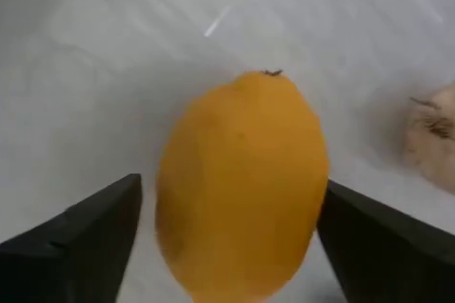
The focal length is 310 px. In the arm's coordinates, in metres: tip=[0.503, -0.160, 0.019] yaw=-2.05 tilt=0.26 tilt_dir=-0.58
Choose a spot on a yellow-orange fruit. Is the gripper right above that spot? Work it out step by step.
Yellow-orange fruit: at (242, 184)
Going straight down, the gripper lands at: (229, 185)
Gap right in the image ~ 0.000 m
Gap up in the image ~ 0.008 m
Image right, in the arm's axes = (cos(yaw), sin(yaw)) = (cos(-2.05), sin(-2.05)) = (-0.461, -0.887)
Image up, in the arm's axes = (-sin(yaw), cos(yaw)) = (0.887, -0.461)
Move = gap right * image right + gap up * image up = 0.000 * (-0.461, -0.887) + 0.008 * (0.887, -0.461) = (0.007, -0.004) m
Goal = tip + move = (0.503, -0.160) + (0.007, -0.004) = (0.510, -0.164) m
Distance to move = sqrt(0.007**2 + (-0.004)**2) = 0.008 m
Lined up (within 0.02 m)? 0.008 < 0.02, so yes
